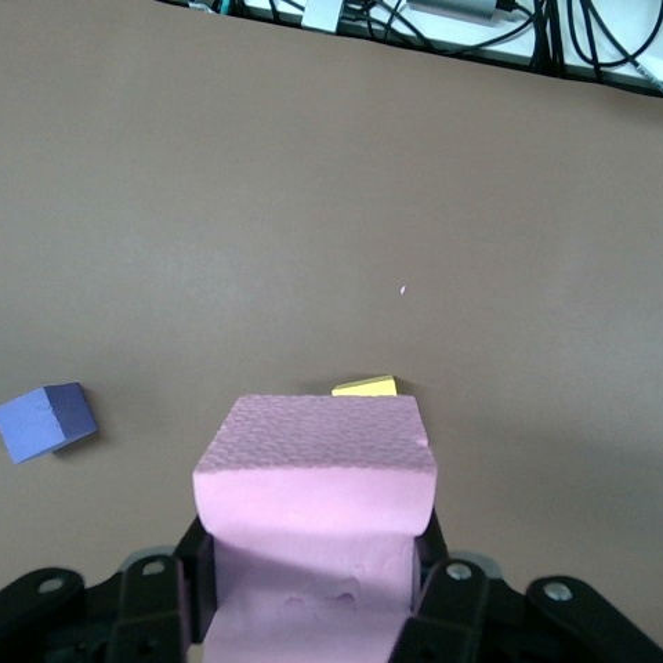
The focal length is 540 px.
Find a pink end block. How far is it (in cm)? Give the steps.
Position in the image: (314, 484)
Edges: (207, 529), (423, 529)
Apparent size = 423 - 207 = 216 px
Physical size ~ 5.4 cm
Depth = focal length * physical size / apparent size = 540 * 5.4 / 216 = 13.5 cm
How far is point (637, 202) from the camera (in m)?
0.558
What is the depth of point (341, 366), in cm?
57.0
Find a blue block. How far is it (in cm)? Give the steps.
Position in the image: (50, 417)
Edges: (32, 391), (57, 448)
Apparent size = sqrt((57 - 32)**2 + (448 - 391)**2) = 62 px
Physical size ~ 6.2 cm
Depth = focal length * physical size / apparent size = 540 * 6.2 / 62 = 54.0 cm
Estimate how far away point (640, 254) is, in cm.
55.7
